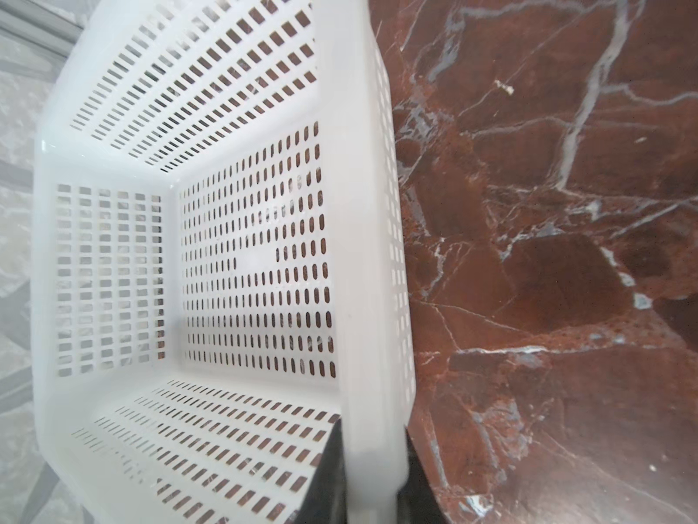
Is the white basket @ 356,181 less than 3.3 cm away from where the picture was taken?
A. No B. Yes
A.
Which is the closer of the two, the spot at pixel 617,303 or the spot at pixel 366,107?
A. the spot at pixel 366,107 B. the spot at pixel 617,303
A.
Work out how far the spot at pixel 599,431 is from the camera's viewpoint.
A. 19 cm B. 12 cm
B.
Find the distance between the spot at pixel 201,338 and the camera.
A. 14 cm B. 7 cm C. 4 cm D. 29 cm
D.
